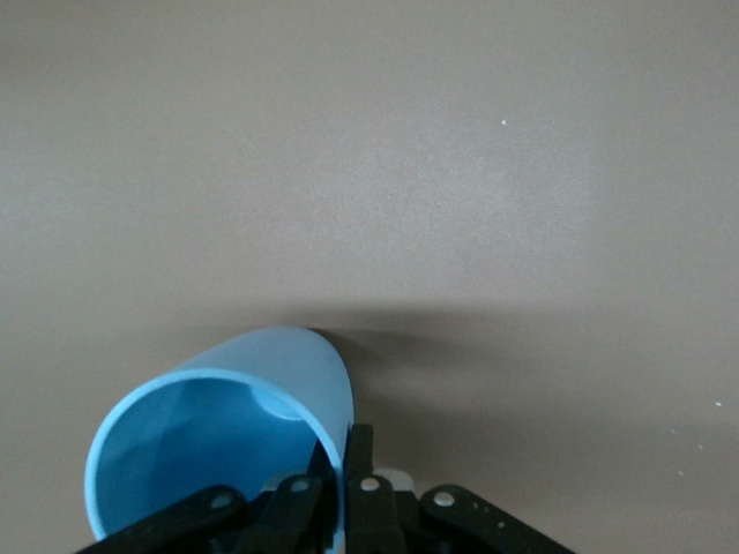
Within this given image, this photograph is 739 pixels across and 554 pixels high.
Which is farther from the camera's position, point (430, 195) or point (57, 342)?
point (57, 342)

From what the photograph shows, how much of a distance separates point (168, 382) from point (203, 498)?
0.04 metres

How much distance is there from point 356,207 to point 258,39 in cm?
9.5

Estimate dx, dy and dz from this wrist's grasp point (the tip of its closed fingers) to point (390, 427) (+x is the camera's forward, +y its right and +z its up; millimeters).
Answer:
(67, 20, -13)

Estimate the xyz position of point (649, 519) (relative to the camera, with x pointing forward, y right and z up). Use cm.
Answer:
(22.5, 14.0, -12.1)

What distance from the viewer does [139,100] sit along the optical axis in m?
0.23

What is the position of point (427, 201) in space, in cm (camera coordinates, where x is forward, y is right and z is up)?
(21.8, 2.7, 3.9)

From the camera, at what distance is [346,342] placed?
22.9 centimetres

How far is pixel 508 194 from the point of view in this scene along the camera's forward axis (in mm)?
215

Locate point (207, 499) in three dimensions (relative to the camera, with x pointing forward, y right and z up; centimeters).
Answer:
(10.9, -4.1, -5.3)

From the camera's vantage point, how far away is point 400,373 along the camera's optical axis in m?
0.23

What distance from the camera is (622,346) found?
0.22 meters

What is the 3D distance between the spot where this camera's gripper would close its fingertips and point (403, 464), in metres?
0.08

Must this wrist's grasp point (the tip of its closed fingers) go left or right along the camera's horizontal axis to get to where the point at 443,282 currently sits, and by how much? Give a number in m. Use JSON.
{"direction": "right", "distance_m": 0.045}

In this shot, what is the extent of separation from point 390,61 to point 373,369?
0.497 ft

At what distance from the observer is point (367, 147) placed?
0.22 metres

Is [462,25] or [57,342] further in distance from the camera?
[57,342]

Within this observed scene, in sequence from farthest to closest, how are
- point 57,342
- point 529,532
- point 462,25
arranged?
1. point 57,342
2. point 462,25
3. point 529,532

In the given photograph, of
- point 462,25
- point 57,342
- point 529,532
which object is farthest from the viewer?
point 57,342

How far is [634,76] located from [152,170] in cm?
23.8

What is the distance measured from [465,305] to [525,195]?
0.06m

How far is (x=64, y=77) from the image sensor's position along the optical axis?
22.6cm

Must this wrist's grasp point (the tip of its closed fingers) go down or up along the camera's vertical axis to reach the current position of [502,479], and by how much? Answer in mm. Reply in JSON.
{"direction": "down", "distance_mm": 40}

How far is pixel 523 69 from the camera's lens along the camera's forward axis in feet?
0.69

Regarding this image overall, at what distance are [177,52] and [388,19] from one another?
4.16 inches

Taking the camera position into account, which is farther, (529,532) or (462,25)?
(462,25)

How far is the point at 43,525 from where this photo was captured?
0.25m
